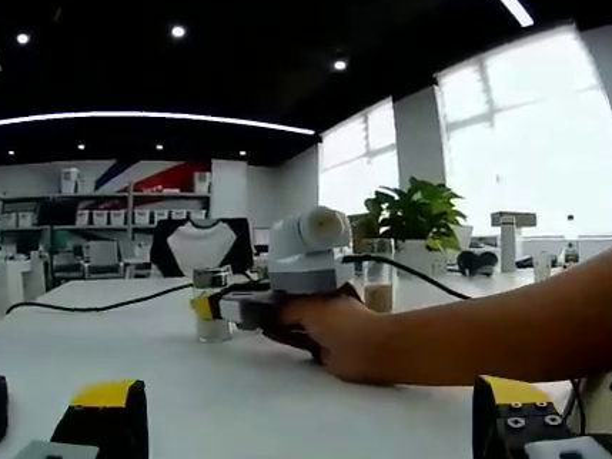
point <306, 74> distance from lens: 331.8 cm
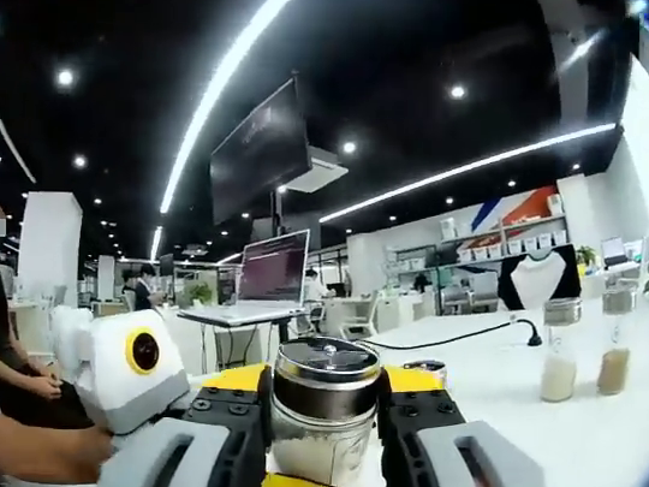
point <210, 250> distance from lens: 598.3 cm
